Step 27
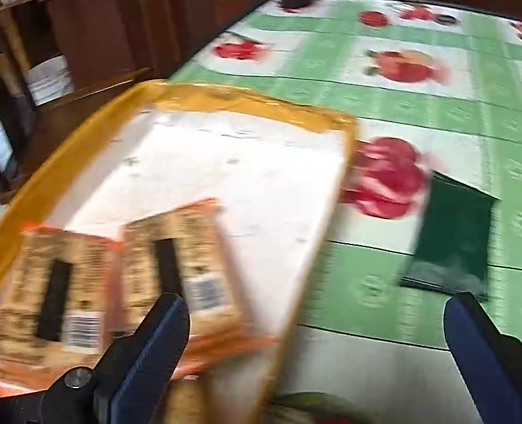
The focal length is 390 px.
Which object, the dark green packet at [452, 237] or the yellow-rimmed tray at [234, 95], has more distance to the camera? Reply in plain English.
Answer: Farther: the yellow-rimmed tray
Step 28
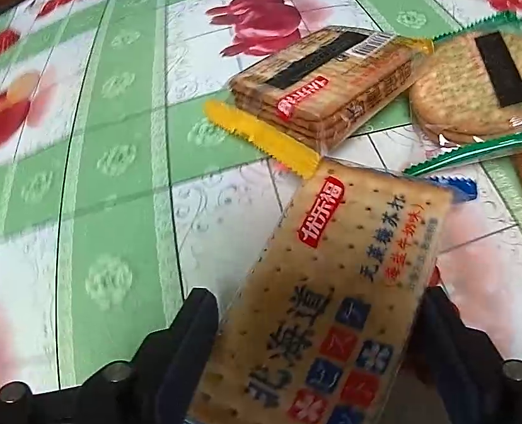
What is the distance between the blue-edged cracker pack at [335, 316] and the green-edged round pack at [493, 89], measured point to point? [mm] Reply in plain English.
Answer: It comes to 122mm.
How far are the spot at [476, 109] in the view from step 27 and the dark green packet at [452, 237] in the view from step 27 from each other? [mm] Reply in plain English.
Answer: Roughly 170mm in a straight line.
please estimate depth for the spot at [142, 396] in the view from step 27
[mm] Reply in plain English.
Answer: I'd estimate 80mm.
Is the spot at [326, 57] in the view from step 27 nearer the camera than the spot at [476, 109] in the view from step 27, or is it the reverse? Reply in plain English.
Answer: The spot at [476, 109] in the view from step 27 is closer.
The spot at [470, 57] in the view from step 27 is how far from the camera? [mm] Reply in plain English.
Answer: 383mm from the camera.
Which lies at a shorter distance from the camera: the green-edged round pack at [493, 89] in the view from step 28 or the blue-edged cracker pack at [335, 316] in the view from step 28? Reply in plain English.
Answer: The blue-edged cracker pack, I think.
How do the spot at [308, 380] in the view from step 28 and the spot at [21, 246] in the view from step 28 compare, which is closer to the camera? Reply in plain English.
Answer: The spot at [308, 380] in the view from step 28, by the look of it.
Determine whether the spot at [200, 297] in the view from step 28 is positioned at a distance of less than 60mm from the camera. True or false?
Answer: false
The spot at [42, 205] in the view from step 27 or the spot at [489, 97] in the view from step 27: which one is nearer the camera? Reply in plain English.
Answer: Going with the spot at [42, 205] in the view from step 27.
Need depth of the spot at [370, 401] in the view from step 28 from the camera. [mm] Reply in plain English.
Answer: Its depth is about 91mm.
